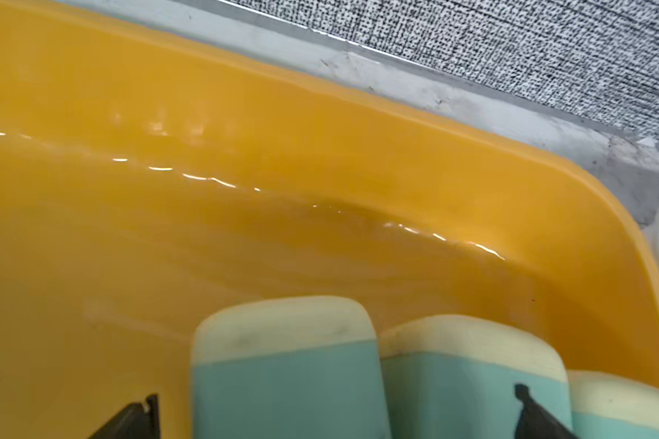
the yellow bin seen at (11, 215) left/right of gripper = left
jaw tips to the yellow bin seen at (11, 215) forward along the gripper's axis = 8 centimetres
